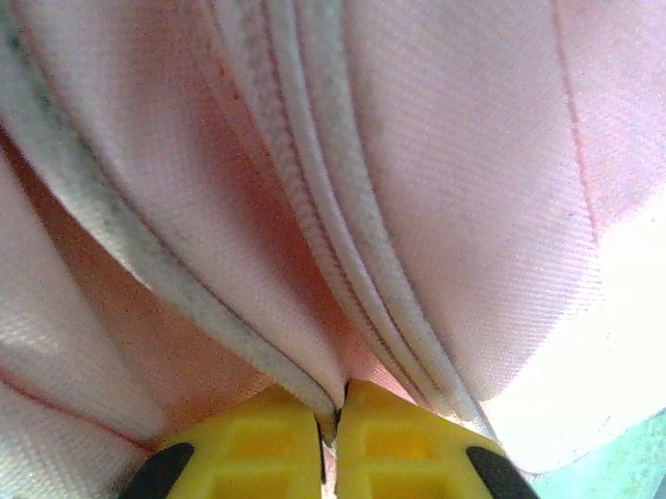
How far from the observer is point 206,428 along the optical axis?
0.069 metres

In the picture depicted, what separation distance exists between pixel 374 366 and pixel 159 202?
6.3 centimetres

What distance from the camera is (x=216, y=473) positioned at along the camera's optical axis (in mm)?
59

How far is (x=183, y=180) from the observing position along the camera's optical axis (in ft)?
0.216

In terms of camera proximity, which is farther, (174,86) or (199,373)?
(199,373)

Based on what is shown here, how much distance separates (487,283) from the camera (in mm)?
91

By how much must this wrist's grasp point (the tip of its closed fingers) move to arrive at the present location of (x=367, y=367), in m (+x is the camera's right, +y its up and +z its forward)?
(0.009, 0.007, 0.005)

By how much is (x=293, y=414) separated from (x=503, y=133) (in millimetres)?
65

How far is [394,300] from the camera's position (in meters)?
0.082

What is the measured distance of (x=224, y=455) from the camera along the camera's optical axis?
6.2 cm

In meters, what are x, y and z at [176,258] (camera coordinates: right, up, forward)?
(-0.025, -0.001, 0.068)

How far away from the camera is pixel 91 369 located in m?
0.068

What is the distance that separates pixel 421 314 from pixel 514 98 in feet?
0.150

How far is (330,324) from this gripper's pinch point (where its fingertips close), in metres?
0.019

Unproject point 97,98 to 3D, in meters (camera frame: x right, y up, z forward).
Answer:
(-0.032, 0.022, 0.057)

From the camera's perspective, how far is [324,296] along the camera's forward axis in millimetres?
88

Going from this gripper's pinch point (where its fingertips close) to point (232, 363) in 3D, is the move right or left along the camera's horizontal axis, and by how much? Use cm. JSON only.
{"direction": "left", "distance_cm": 2.1}

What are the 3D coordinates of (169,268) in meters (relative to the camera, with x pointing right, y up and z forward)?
(-0.026, -0.003, 0.067)

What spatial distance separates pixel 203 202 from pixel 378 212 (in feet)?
0.100

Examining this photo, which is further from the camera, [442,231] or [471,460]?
[442,231]

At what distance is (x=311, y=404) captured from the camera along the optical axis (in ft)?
0.247

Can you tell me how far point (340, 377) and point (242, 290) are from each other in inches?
1.24

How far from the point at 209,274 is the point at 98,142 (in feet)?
0.085

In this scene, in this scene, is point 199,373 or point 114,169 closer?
point 114,169
